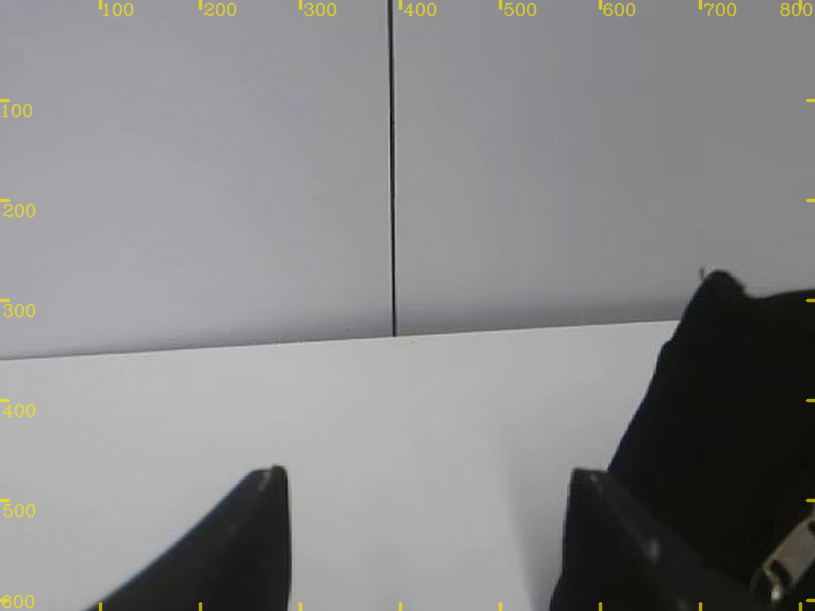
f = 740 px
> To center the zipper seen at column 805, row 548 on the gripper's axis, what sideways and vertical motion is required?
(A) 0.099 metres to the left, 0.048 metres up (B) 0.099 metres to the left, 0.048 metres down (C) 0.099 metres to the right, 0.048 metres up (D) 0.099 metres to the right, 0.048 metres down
D
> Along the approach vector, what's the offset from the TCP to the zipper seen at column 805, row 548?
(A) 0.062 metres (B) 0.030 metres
A
